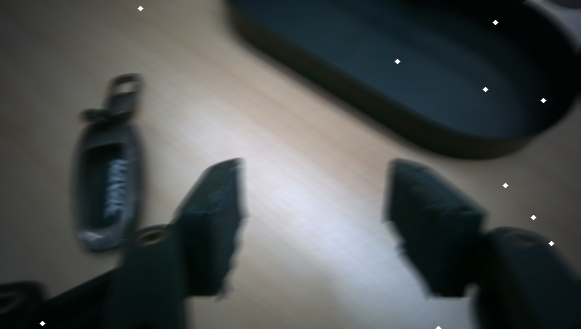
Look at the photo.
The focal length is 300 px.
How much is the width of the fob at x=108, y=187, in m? ~0.039 m
